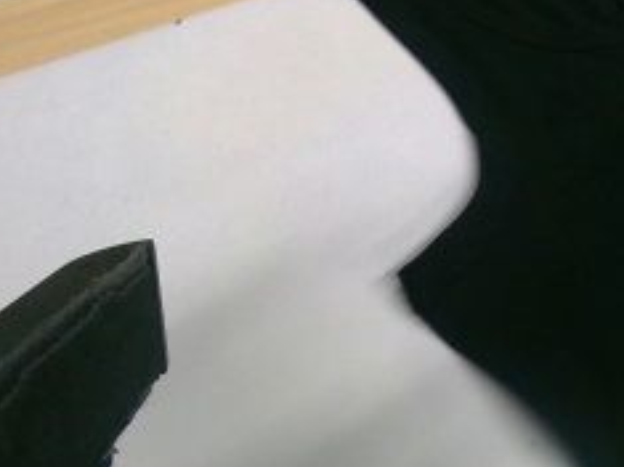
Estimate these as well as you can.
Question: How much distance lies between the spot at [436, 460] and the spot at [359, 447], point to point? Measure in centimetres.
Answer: The real-world distance between the spot at [436, 460] and the spot at [359, 447] is approximately 2.4 cm.

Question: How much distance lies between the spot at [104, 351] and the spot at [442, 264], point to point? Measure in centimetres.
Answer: The real-world distance between the spot at [104, 351] and the spot at [442, 264] is approximately 15.2 cm.

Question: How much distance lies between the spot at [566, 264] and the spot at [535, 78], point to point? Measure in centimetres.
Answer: The real-world distance between the spot at [566, 264] and the spot at [535, 78] is approximately 10.7 cm.

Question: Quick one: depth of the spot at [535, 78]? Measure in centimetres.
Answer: The depth of the spot at [535, 78] is 27.0 cm.

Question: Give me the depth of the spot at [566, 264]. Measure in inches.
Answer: The spot at [566, 264] lies at roughly 8.3 in from the camera.

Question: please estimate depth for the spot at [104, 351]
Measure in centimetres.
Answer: The camera sees the spot at [104, 351] at a depth of 7.8 cm.

